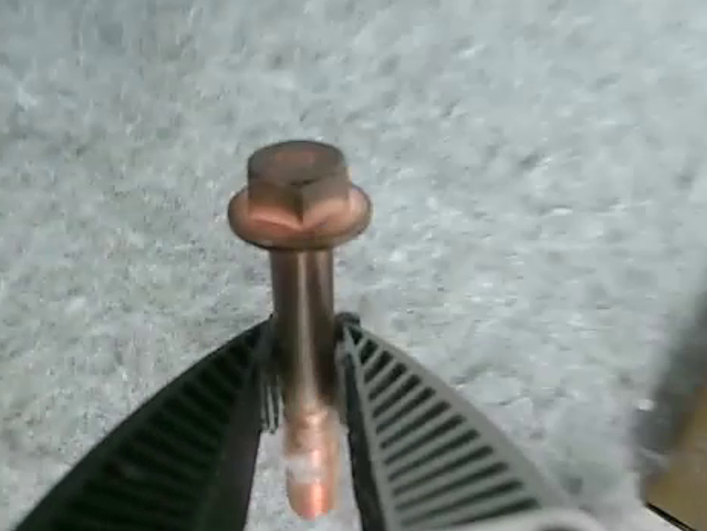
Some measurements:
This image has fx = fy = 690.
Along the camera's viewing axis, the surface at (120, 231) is 0.239 meters out.
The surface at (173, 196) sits 0.243 meters from the camera.
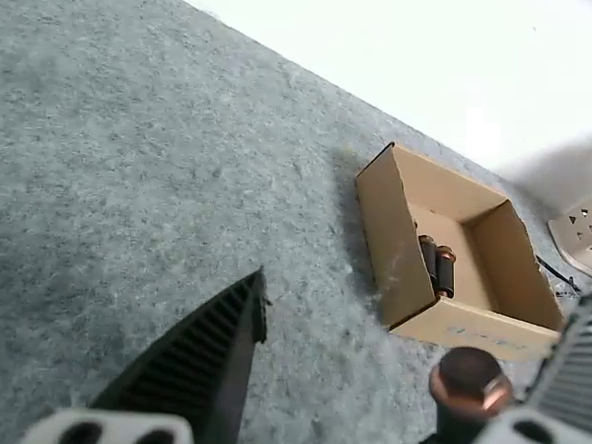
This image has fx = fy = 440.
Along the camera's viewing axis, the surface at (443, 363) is 0.110 meters out.
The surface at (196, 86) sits 0.349 meters from the camera.
